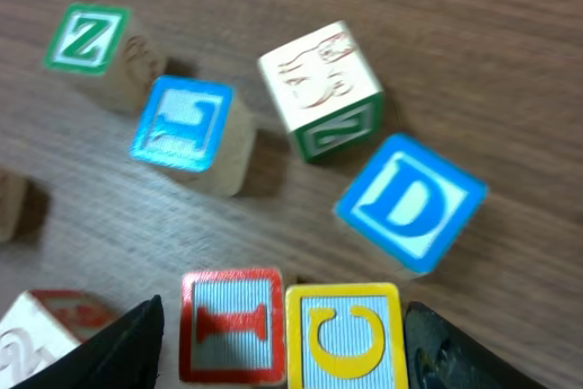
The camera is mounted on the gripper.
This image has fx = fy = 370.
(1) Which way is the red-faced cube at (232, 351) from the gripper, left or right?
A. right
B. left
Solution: B.
